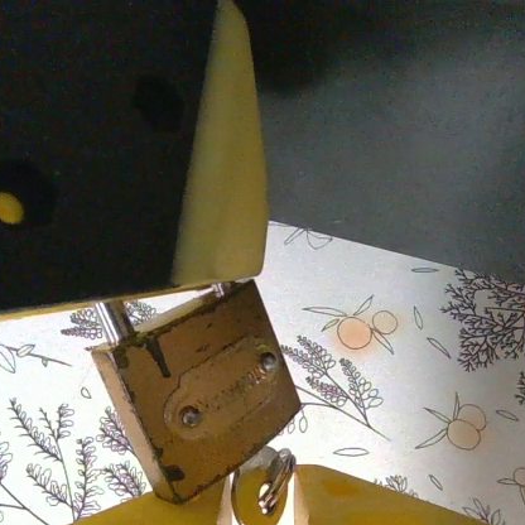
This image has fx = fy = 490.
If objects in the photo were listed from top to bottom, which of the key @ [259, 490] or the padlock would come earlier?

The padlock.

Picture a shutter sliding up over the image from the bottom. Which gets covered first: the key @ [259, 490] or the padlock?

The key.

